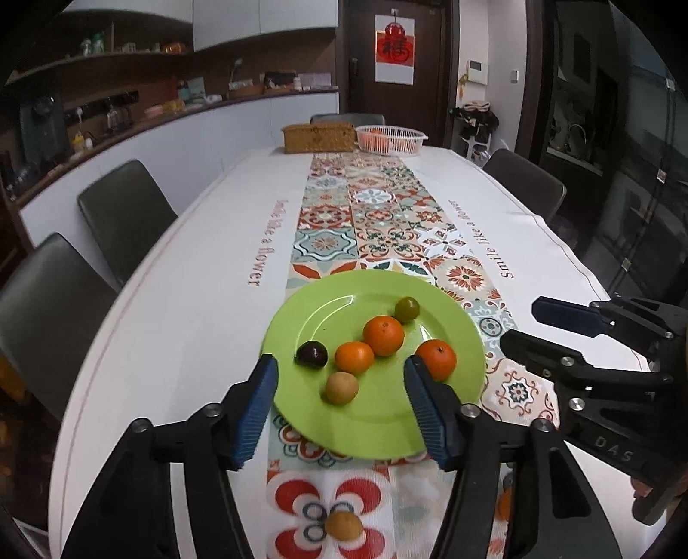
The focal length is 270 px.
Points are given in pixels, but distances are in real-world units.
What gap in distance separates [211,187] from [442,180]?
644 millimetres

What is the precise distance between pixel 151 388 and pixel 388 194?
55.9 centimetres

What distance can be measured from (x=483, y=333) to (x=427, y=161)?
2.372ft

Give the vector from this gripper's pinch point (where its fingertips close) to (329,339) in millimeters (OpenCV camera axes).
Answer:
(-12, 14, 137)

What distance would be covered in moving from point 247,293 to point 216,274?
75 millimetres

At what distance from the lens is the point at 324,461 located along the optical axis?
184 millimetres

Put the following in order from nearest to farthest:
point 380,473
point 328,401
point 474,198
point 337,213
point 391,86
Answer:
point 380,473 < point 328,401 < point 337,213 < point 474,198 < point 391,86

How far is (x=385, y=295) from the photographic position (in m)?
0.305

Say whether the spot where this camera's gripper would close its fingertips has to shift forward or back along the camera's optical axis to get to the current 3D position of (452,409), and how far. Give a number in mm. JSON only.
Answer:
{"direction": "back", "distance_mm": 51}

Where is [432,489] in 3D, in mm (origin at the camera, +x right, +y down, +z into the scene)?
(74, 159, 160)

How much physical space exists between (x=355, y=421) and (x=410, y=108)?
7.934 feet

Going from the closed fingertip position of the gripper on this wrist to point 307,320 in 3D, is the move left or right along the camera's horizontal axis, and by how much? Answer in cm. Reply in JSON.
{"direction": "left", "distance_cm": 3.5}

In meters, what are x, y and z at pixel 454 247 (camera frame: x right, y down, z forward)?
(0.187, -0.074, 0.403)

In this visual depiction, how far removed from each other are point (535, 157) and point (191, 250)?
6.844 ft

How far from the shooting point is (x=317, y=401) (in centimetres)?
21.3

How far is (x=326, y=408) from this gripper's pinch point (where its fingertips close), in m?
0.101

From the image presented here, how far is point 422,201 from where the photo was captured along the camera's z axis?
0.528m

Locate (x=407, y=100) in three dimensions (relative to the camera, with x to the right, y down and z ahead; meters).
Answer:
(0.567, -1.640, 1.776)

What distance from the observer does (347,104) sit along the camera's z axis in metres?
1.706

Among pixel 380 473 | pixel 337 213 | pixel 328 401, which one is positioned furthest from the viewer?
pixel 337 213

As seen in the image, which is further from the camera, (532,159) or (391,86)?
(391,86)

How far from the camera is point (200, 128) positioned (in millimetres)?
1241

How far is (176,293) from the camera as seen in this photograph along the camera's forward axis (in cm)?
33.1

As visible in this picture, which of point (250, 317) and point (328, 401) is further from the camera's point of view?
point (250, 317)

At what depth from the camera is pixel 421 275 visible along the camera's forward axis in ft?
1.143

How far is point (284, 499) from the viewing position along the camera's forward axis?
15.7cm

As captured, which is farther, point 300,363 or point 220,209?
point 220,209
